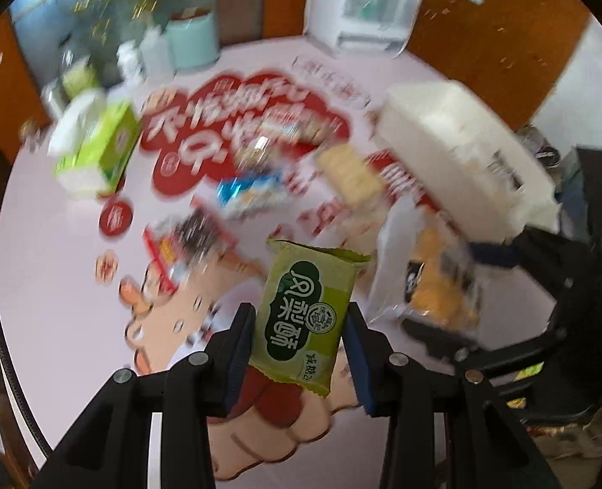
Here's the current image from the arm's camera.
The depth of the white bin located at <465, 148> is 14 in.
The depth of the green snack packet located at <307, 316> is 4 in.
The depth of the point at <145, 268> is 10 in.
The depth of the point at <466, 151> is 14 in.
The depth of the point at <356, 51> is 20 in.
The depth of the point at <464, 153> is 13 in.
